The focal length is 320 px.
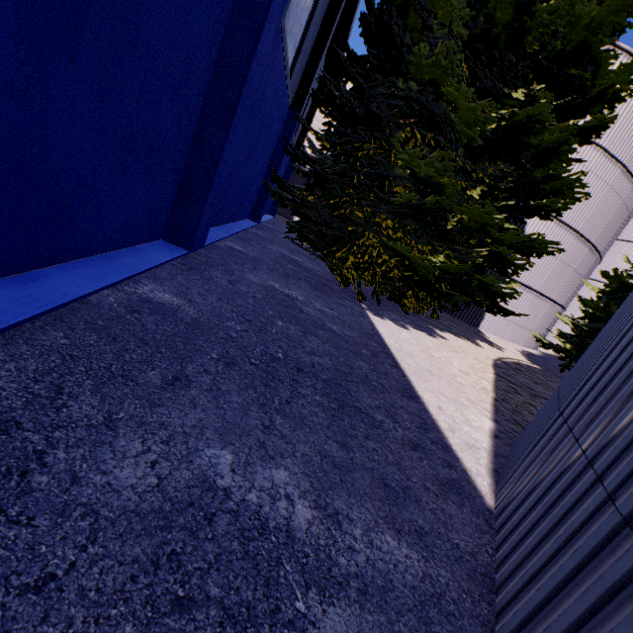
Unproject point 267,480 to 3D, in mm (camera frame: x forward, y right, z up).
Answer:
(1992, -308, -1030)

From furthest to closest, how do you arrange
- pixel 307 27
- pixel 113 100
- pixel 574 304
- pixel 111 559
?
pixel 574 304 > pixel 307 27 > pixel 113 100 > pixel 111 559

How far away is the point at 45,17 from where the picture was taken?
2.09 m

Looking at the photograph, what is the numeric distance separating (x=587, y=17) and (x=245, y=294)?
1267cm

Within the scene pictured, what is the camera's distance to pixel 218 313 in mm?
3957

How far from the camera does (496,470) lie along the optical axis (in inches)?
134

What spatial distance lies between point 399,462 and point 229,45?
19.9 feet

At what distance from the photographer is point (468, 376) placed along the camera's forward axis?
647 centimetres

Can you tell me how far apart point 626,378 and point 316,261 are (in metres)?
10.7

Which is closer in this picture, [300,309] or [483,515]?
[483,515]

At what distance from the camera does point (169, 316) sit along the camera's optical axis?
3.35 metres

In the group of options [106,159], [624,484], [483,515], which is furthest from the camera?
[106,159]

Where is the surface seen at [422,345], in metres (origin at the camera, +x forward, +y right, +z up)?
(7.19, 2.41, -0.66)

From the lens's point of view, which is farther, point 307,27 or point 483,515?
point 307,27

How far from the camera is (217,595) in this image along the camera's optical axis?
134 centimetres

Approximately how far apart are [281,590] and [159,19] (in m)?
4.83

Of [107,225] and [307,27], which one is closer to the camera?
[107,225]

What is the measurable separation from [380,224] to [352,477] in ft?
23.8

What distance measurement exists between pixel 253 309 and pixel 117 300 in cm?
181

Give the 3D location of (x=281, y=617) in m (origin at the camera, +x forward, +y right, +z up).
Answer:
(1.37, -0.15, -1.30)

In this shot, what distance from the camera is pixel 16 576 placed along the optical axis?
1.14m

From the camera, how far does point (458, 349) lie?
338 inches

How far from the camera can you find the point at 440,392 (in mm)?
4875
